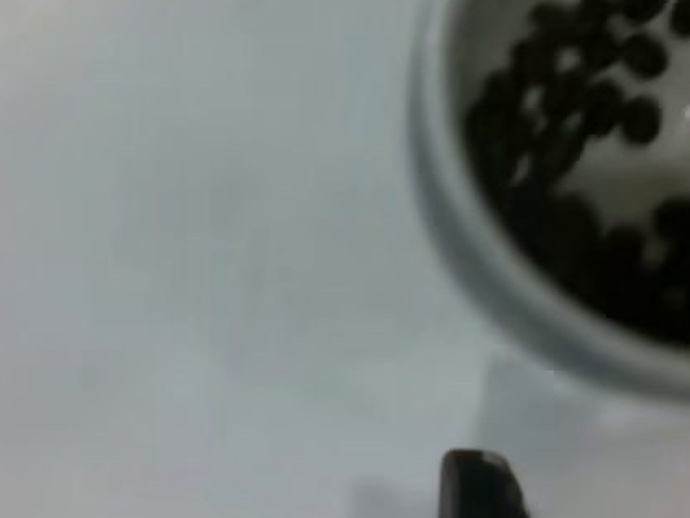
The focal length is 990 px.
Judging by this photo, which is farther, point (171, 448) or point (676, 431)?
point (171, 448)

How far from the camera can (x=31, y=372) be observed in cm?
23.6

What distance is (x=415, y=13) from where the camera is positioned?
220 mm

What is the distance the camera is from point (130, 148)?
0.765 feet

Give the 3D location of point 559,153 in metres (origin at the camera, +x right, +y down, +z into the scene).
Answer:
(0.046, -0.023, 0.216)

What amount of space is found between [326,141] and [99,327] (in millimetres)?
69

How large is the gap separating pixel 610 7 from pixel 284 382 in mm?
107

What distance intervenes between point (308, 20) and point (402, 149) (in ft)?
0.12

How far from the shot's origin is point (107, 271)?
0.766 feet

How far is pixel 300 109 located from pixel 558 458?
94 millimetres

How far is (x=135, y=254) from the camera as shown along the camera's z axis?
232mm

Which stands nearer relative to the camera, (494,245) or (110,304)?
(494,245)

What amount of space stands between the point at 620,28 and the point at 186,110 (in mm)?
97

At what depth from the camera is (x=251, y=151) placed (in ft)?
0.75

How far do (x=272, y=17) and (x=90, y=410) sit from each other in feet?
0.33

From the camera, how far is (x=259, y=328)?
22.7 cm

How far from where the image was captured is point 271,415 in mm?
226

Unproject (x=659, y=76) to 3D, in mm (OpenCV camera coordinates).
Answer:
(65, -38, 213)

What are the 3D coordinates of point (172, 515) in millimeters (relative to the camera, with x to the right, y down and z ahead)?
(-40, 59, 229)

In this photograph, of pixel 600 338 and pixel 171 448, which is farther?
pixel 171 448

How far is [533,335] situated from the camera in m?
0.21
